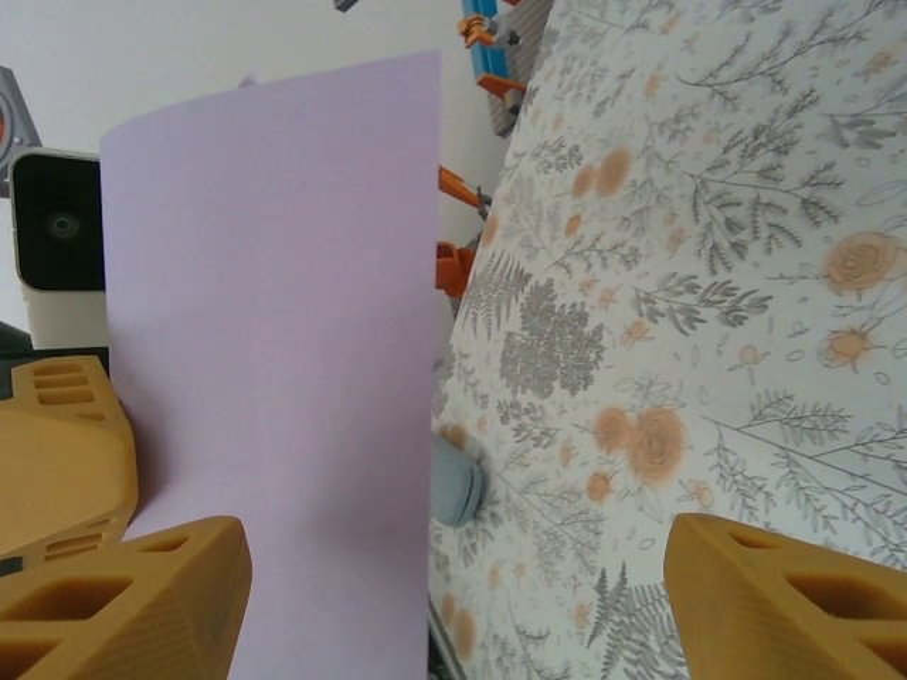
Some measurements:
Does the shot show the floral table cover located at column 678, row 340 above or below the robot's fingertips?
In the shot, the floral table cover located at column 678, row 340 is above the robot's fingertips.
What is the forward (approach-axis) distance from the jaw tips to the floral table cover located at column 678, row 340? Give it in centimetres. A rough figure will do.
About 23 cm along the axis.
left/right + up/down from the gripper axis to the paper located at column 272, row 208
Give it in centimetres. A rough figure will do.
The alignment correction needed for the paper located at column 272, row 208 in the tool frame is 4 cm to the left and 5 cm up.
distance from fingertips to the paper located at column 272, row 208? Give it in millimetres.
Around 72 mm to the paper located at column 272, row 208.
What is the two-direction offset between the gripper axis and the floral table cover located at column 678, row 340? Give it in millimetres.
You'd move 133 mm to the right and 77 mm down.
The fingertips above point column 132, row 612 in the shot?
Yes.
